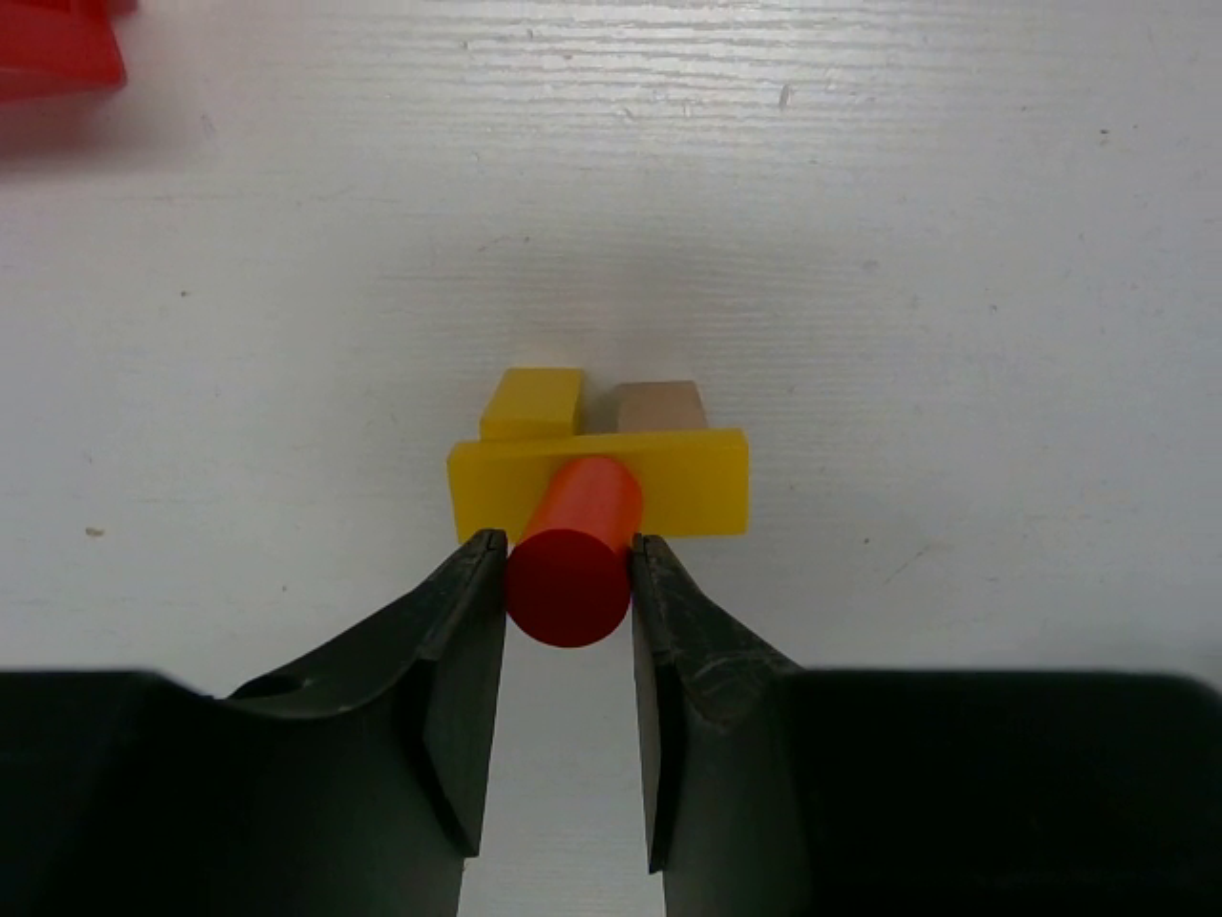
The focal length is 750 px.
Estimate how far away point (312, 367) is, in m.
0.246
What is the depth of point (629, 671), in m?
0.285
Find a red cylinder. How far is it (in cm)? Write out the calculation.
Position in the image: (566, 574)
Opposite edges: (518, 542), (627, 558)
Span in pixels = √((627 − 518)² + (558 − 542)²) = 110 px
True span ≈ 2.0 cm
Depth = focal length × true span ÷ span in pixels = 750 × 2.0 ÷ 110 = 13.6 cm
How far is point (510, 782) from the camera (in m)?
0.309
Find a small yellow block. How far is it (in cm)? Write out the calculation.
Position in the image: (537, 402)
Opposite edges: (487, 405), (579, 405)
Span in pixels = 579 − 487 = 92 px
True span ≈ 2.5 cm
Depth = focal length × true span ÷ span in pixels = 750 × 2.5 ÷ 92 = 20.4 cm
